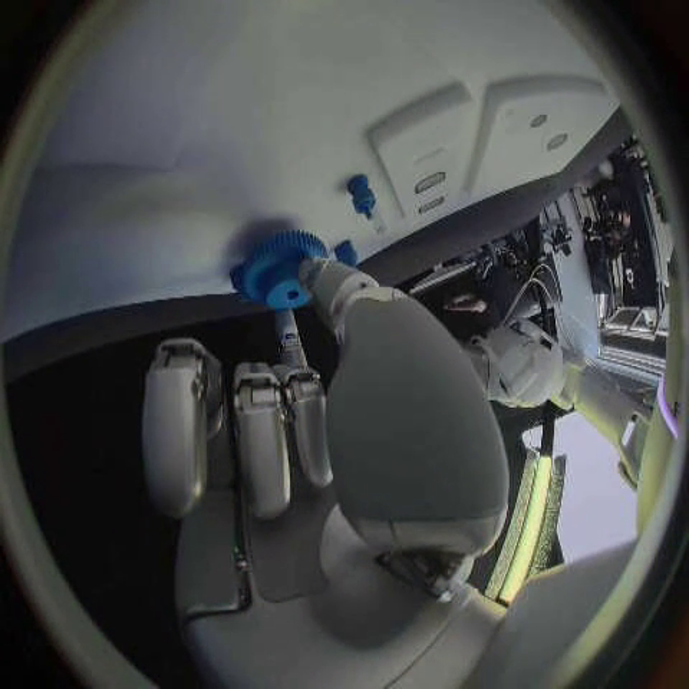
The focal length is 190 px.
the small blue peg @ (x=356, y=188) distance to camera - 101 mm
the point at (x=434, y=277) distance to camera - 1417 mm
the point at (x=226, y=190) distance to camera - 70 mm
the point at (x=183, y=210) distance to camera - 65 mm
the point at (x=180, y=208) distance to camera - 63 mm
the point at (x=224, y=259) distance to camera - 121 mm
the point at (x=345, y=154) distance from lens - 79 mm
